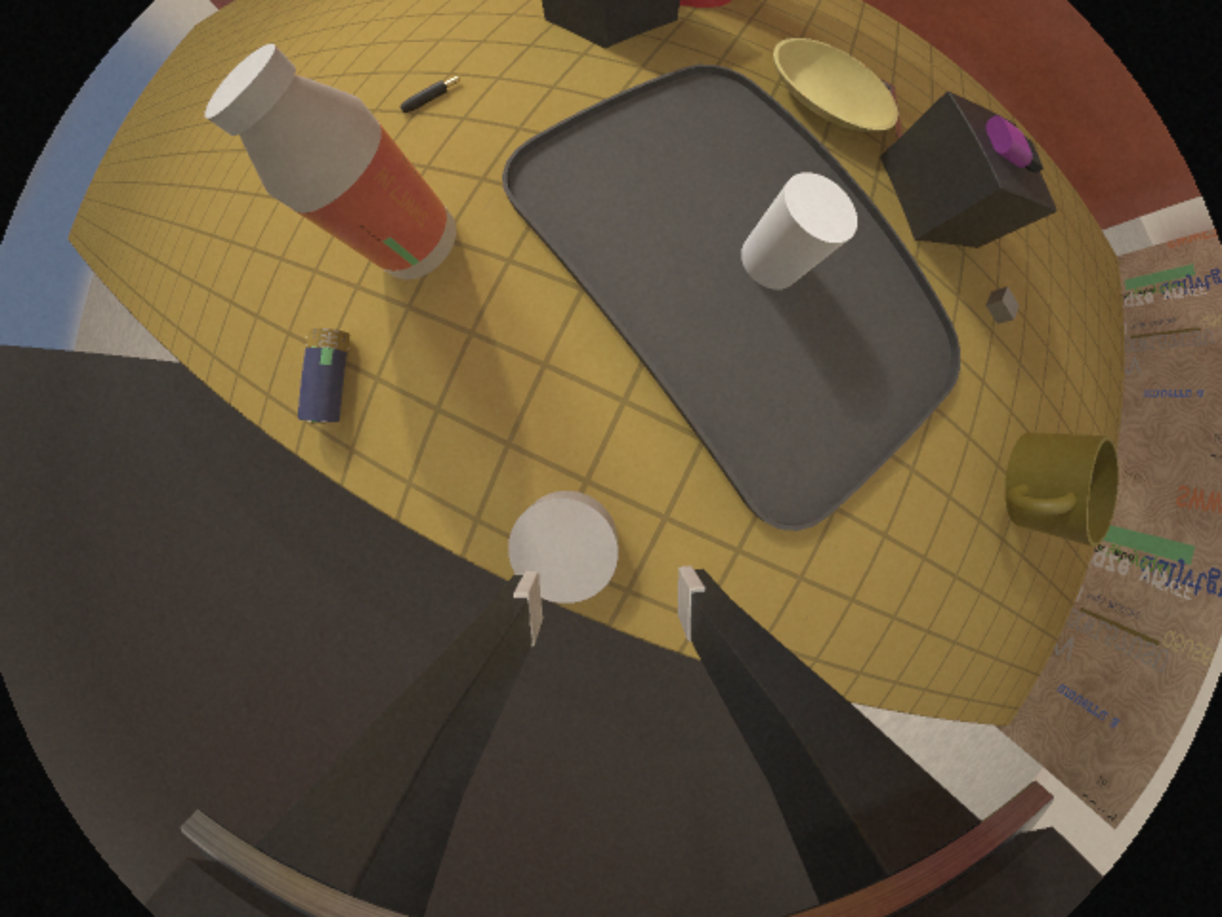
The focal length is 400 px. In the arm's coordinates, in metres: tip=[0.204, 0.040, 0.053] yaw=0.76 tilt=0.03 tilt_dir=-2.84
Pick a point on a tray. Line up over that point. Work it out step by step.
Tray: at (692, 300)
Spot straight below the gripper: (610, 565)
Gap right in the picture ≈ 0.044 m
Gap up in the picture ≈ 0.124 m
Picture right, in the arm's axes = (cos(yaw), sin(yaw)) = (cos(0.76), sin(0.76)) = (0.725, 0.689)
Picture up, in the arm's axes = (-sin(yaw), cos(yaw)) = (-0.689, 0.725)
Move = gap right * picture right + gap up * picture up = 0.044 * (0.725, 0.689) + 0.124 * (-0.689, 0.725) = (-0.054, 0.120) m
Goal = tip + move = (0.204, 0.040) + (-0.054, 0.120) = (0.150, 0.160) m
Length of the move = sqrt((-0.054)^2 + 0.120^2) = 0.132 m
Lined up to begin with (within 0.02 m)? 0.132 >= 0.02, so no
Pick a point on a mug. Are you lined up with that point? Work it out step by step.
Mug: at (1049, 478)
Spot straight below the gripper: (610, 565)
Gap right in the picture ≈ 0.292 m
Gap up in the picture ≈ 0.029 m
Picture right, in the arm's axes = (cos(yaw), sin(yaw)) = (cos(0.76), sin(0.76)) = (0.725, 0.689)
Picture up, in the arm's axes = (-sin(yaw), cos(yaw)) = (-0.689, 0.725)
Move = gap right * picture right + gap up * picture up = 0.292 * (0.725, 0.689) + 0.029 * (-0.689, 0.725) = (0.192, 0.222) m
Goal = tip + move = (0.204, 0.040) + (0.192, 0.222) = (0.396, 0.262) m
Length of the move = sqrt(0.192^2 + 0.222^2) = 0.294 m
Lined up (within 0.02 m)? 0.294 >= 0.02, so no
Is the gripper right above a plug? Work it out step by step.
Plug: at (428, 94)
Spot straight below the gripper: (610, 565)
Gap right in the picture ≈ -0.114 m
Gap up in the picture ≈ 0.296 m
Picture right, in the arm's axes = (cos(yaw), sin(yaw)) = (cos(0.76), sin(0.76)) = (0.725, 0.689)
Picture up, in the arm's axes = (-sin(yaw), cos(yaw)) = (-0.689, 0.725)
Move = gap right * picture right + gap up * picture up = -0.114 * (0.725, 0.689) + 0.296 * (-0.689, 0.725) = (-0.287, 0.136) m
Goal = tip + move = (0.204, 0.040) + (-0.287, 0.136) = (-0.083, 0.176) m
Length of the move = sqrt((-0.287)^2 + 0.136^2) = 0.318 m
Lined up (within 0.02 m)? 0.318 >= 0.02, so no
